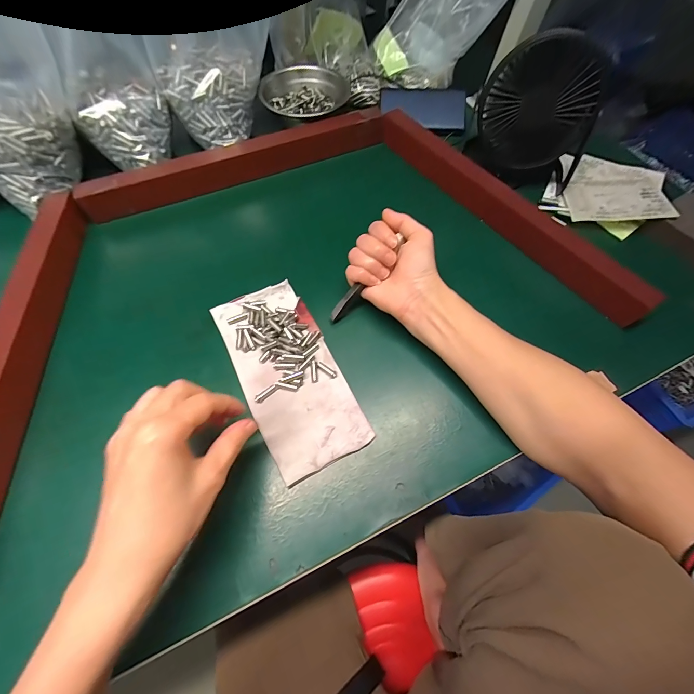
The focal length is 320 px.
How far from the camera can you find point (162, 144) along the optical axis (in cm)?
41.0

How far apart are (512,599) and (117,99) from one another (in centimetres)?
59.6

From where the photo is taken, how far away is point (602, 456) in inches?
9.07

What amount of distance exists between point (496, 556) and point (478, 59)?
2.034ft

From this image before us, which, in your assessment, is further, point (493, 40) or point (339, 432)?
point (493, 40)

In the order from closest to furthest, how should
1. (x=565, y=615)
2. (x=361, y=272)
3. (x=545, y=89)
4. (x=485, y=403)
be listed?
(x=565, y=615) → (x=485, y=403) → (x=361, y=272) → (x=545, y=89)

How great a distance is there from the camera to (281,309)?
333 mm

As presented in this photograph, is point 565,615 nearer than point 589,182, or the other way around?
point 565,615

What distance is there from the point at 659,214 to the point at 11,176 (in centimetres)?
74.5

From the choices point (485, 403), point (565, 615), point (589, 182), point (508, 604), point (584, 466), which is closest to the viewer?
point (565, 615)

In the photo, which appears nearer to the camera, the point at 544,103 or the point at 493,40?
the point at 544,103

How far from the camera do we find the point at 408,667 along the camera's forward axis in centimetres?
43.1

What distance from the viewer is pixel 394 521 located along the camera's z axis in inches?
9.90

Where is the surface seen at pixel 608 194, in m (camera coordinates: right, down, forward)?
(0.328, -0.191, 0.402)

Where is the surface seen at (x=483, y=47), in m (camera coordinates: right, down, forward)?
(0.193, -0.423, 0.451)

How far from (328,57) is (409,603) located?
817mm

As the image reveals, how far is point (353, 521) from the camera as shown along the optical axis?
252 mm

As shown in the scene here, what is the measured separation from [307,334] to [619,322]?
0.323 meters

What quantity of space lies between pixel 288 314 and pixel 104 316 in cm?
33.2

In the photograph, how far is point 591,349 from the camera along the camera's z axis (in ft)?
1.226

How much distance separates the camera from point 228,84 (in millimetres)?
399

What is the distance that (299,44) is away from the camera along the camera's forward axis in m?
0.469

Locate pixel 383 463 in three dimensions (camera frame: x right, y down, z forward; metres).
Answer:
(0.031, 0.099, 0.272)
